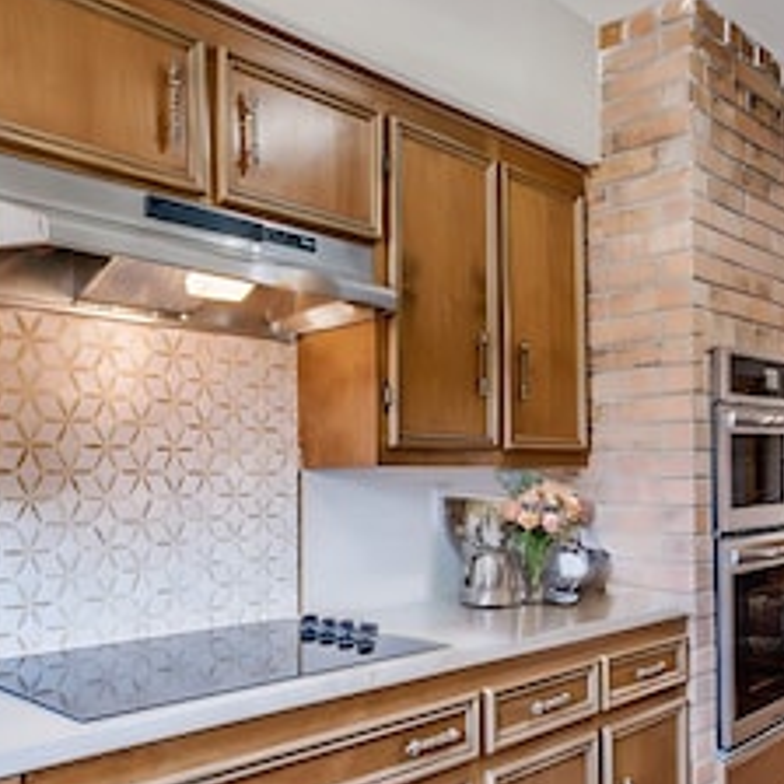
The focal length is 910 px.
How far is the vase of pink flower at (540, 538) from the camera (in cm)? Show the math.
Edges: (537, 474), (537, 602)
True size ≈ 36.1 cm
Apparent size = 602 - 474 = 128 px
Depth = focal length · true size / apparent size = 910 · 36.1 / 128 = 256.6 cm
